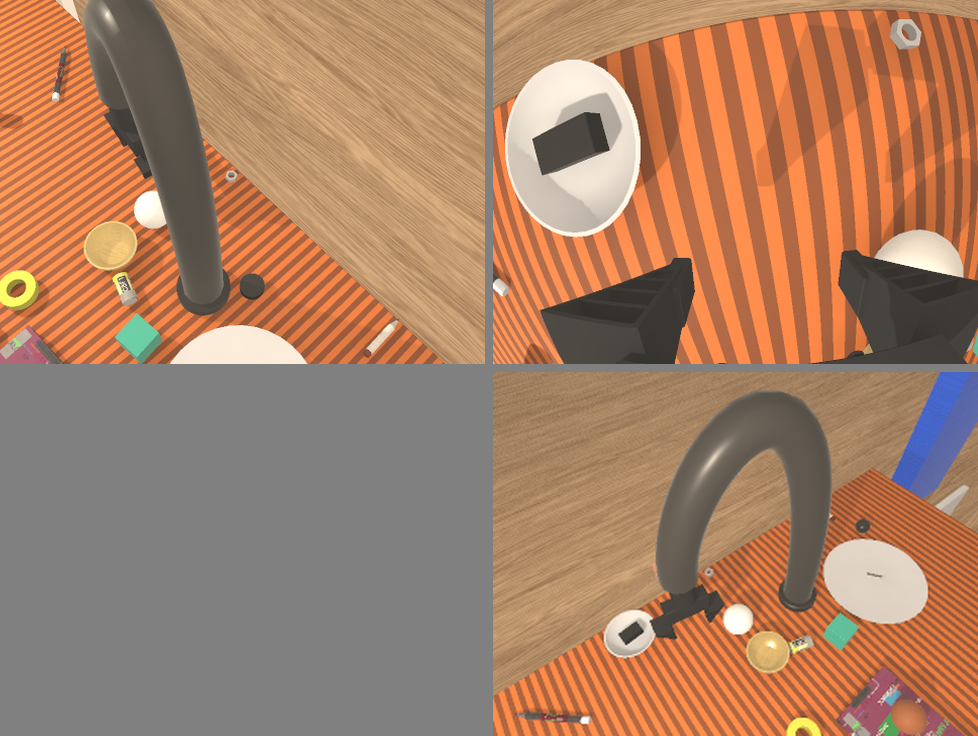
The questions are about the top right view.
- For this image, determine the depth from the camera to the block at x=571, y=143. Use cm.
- Roughly 14.2 cm.
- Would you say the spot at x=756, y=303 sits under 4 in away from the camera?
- no
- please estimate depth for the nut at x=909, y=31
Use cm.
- It's 14.1 cm away.
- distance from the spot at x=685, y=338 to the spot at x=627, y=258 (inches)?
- Looks like 3.2 in.
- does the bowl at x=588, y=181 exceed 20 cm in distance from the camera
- no
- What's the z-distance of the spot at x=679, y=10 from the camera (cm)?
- Estimated at 85.1 cm.
